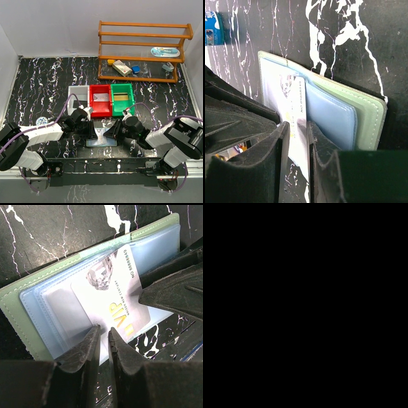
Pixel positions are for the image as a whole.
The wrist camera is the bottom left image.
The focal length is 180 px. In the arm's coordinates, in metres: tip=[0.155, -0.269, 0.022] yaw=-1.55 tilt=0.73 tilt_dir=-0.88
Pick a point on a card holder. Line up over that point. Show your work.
Card holder: pixel (16, 310)
Where the gripper would land: (100, 328)
Offset right in the picture ≈ -0.058 m
Offset up in the picture ≈ 0.031 m
Picture right, in the arm's axes = (cos(yaw), sin(yaw)) = (cos(-1.55), sin(-1.55)) = (0.021, -1.000)
Picture up, in the arm's axes = (-sin(yaw), cos(yaw)) = (1.000, 0.021)
Move = offset right * picture right + offset up * picture up = -0.058 * (0.021, -1.000) + 0.031 * (1.000, 0.021) = (0.030, 0.059) m
Target = tip + move = (0.155, -0.269) + (0.030, 0.059) = (0.185, -0.210) m
Length of the move = sqrt(0.030^2 + 0.059^2) = 0.066 m
Lined up before moving (within 0.02 m)? 0.066 >= 0.02, so no
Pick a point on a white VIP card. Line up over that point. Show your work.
White VIP card: pixel (112, 296)
Where the gripper would land: (100, 328)
Offset right in the picture ≈ 0.012 m
Offset up in the picture ≈ 0.026 m
Picture right, in the arm's axes = (cos(yaw), sin(yaw)) = (cos(-1.55), sin(-1.55)) = (0.021, -1.000)
Picture up, in the arm's axes = (-sin(yaw), cos(yaw)) = (1.000, 0.021)
Move = offset right * picture right + offset up * picture up = 0.012 * (0.021, -1.000) + 0.026 * (1.000, 0.021) = (0.026, -0.011) m
Target = tip + move = (0.155, -0.269) + (0.026, -0.011) = (0.181, -0.280) m
Length of the move = sqrt(0.026^2 + (-0.011)^2) = 0.028 m
Lined up before moving (within 0.02 m)? 0.028 >= 0.02, so no
